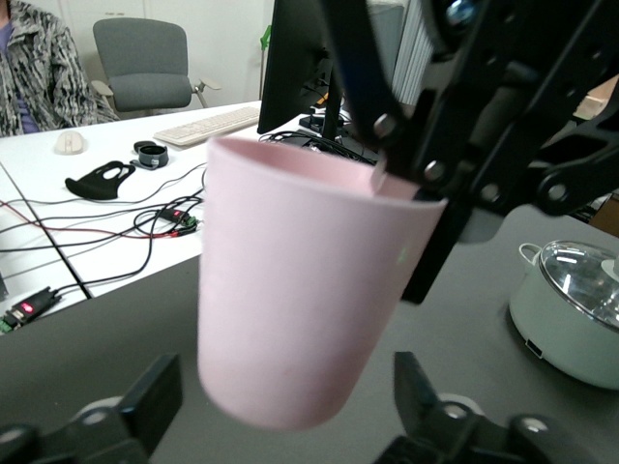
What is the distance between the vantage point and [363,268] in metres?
0.121

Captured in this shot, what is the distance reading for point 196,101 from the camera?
7.007ft

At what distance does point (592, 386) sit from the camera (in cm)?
62.5

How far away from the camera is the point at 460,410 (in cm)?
10.5

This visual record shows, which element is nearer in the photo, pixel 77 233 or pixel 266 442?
pixel 266 442

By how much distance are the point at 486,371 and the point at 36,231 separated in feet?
2.833

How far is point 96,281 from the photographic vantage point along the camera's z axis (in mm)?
648

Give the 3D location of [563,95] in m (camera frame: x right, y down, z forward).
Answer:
(0.079, -0.044, 0.116)

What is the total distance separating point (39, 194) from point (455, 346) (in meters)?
0.908

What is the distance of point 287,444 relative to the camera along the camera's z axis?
478 millimetres

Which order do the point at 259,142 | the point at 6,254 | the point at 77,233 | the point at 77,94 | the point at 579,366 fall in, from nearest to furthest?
the point at 259,142 → the point at 579,366 → the point at 6,254 → the point at 77,233 → the point at 77,94

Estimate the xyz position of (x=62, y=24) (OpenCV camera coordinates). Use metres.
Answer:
(-0.905, -0.766, 1.346)

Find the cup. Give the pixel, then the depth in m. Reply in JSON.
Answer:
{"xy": [305, 301], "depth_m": 0.124}

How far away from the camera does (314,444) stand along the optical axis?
483 millimetres

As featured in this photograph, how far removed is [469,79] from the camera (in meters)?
0.114

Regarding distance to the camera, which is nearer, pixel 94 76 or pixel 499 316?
pixel 499 316

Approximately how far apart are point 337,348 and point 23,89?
164.6cm

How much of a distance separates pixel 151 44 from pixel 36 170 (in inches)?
50.59
